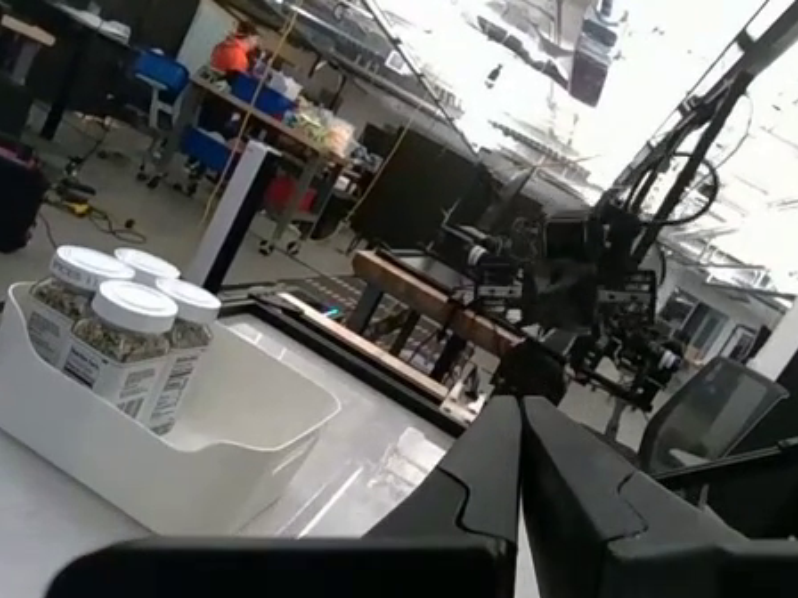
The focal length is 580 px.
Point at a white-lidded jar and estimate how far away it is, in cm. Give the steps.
Location: (152, 267)
Edge pixels: (114, 252), (166, 279)
Apparent span = sqrt((166 - 114)^2 + (279 - 252)^2) = 59 px
Actual span: about 3.7 cm
Distance from the camera = focal length * actual span / apparent span = 580 * 3.7 / 59 = 36.4 cm
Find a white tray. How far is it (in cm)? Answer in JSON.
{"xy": [191, 479], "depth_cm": 32.1}
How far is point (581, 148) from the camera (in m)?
4.369
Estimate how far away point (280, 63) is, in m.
4.453
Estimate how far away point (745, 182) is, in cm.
426.6
